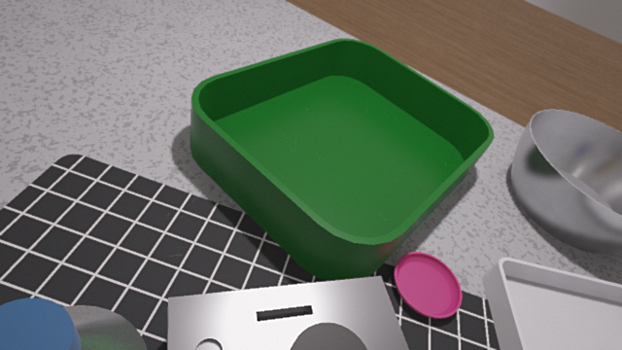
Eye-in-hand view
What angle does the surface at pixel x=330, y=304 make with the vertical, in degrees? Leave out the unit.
90
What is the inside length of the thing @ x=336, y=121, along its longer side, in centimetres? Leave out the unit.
30
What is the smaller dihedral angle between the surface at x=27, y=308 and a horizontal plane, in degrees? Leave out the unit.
0
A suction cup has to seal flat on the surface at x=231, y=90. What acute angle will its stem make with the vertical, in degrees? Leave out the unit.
90
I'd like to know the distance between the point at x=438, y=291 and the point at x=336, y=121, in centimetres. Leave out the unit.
25
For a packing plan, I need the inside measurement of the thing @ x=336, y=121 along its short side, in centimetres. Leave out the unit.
24
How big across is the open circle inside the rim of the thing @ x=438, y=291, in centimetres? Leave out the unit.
6
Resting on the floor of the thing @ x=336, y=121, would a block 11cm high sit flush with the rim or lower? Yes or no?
No.
